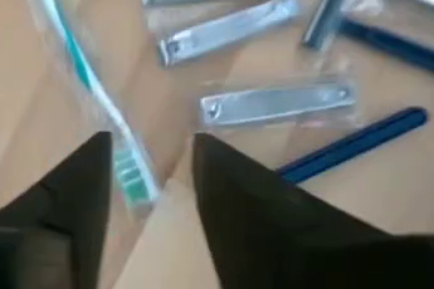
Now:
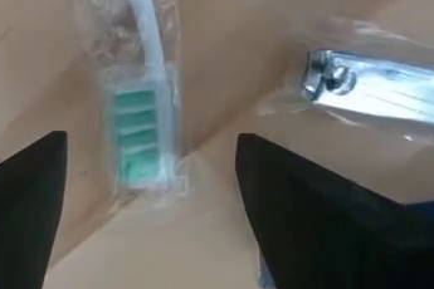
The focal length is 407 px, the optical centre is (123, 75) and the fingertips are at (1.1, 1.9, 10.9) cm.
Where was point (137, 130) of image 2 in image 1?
[128, 171]
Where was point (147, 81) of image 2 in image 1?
[128, 145]
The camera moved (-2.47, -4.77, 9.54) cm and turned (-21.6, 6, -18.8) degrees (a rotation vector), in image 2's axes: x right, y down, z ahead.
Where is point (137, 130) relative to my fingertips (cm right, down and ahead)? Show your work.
In image 1: (128, 171)
Lens distortion: small
Without the rotation = (128, 171) rotated by (21.6, -6, 18.8) degrees = (80, 8)
Parallax in y = 8 - 130 = -122 px
Pixels from centre = 8 - 75 = -67 px
Depth = (focal length * move down - pixels from centre * move ahead) / parallax = (407 * (-4.77) - (-67) * 9.54) / (-122) = (-1941.39 - (-639.18)) / (-122) = -1302.21 / (-122) = 10.7 cm
Right of the camera = (x - centre x) * depth / focal length = (137 - 123) * 10.7 / 407 = 0.4 cm
Down from the camera = (y - centre y) * depth / focal length = (130 - 75) * 10.7 / 407 = 1.4 cm
From the fingertips = (right, down, depth) - fingertips = (0.4, 1.4, 10.7) - (1.1, 1.9, 10.9) = (-0.7, -0.5, -0.2) cm
Between the fingers? yes
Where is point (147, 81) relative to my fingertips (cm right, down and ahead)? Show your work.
In image 1: (128, 145)
Lens distortion: small
Without the rotation = (128, 145) rotated by (21.6, -6, 18.8) degrees = (88, -17)
Parallax in y = -17 - 81 = -98 px
Pixels from centre = -17 - 75 = -92 px
Depth = (focal length * move down - pixels from centre * move ahead) / parallax = (407 * (-4.77) - (-92) * 9.54) / (-98) = (-1941.39 - (-877.68)) / (-98) = -1063.71 / (-98) = 10.9 cm
Right of the camera = (x - centre x) * depth / focal length = (147 - 123) * 10.9 / 407 = 0.6 cm
Down from the camera = (y - centre y) * depth / focal length = (81 - 75) * 10.9 / 407 = 0.2 cm
From the fingertips = (right, down, depth) - fingertips = (0.6, 0.2, 10.9) - (1.1, 1.9, 10.9) = (-0.5, -1.7, 0.0) cm
Between the fingers? maybe
